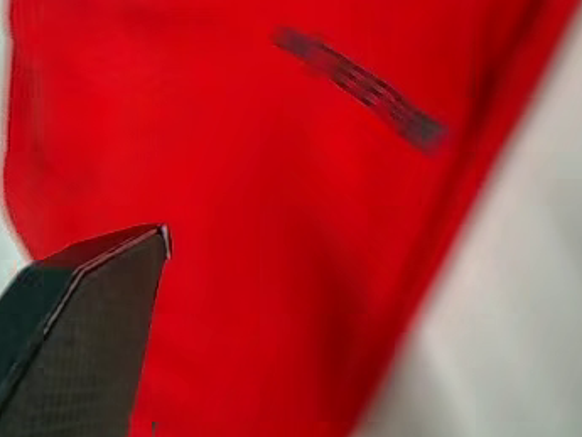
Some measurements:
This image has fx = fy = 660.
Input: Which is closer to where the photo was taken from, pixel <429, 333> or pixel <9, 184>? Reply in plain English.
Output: Measured from the camera, the closer of pixel <429, 333> and pixel <9, 184> is pixel <429, 333>.
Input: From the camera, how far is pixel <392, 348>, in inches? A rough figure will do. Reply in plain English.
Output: From the viewpoint of this photo, pixel <392, 348> is 5 inches away.
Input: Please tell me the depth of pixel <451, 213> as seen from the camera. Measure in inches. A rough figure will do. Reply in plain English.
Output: The depth of pixel <451, 213> is 5 inches.
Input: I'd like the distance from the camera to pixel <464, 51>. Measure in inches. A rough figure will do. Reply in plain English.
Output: The camera is separated from pixel <464, 51> by 5 inches.
